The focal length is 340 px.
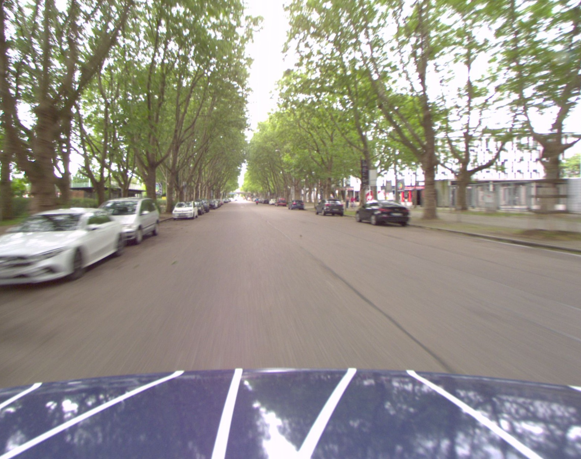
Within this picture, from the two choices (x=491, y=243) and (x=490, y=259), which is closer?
(x=490, y=259)

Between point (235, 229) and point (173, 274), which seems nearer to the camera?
point (173, 274)

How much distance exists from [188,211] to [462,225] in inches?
698

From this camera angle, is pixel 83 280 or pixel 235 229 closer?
pixel 83 280

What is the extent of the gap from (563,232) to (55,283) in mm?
16854

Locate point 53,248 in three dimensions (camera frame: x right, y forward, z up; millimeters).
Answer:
(-4582, 5872, -391)

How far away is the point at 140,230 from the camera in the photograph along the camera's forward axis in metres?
11.7

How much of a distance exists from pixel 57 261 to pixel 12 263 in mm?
693

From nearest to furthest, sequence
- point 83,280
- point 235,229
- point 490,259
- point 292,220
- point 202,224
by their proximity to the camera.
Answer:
point 83,280 → point 490,259 → point 235,229 → point 202,224 → point 292,220

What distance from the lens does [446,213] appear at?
1130 inches

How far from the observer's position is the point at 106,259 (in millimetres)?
7927

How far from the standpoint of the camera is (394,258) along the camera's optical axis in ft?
31.3

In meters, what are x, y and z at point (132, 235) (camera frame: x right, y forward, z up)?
(-5.43, 10.75, -0.23)

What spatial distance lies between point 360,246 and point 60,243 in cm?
867

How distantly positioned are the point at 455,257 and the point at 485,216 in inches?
683

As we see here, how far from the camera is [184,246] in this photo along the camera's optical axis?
452 inches

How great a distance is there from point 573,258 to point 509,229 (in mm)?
7092

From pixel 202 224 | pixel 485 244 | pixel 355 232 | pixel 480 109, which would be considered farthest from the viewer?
pixel 480 109

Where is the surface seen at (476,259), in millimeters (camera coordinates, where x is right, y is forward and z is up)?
(4664, 9650, -717)

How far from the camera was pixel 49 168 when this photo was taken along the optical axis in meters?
11.1

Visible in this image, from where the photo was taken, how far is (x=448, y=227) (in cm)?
1828

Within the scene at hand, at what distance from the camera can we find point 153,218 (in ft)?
43.7

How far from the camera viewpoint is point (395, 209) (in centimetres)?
1844
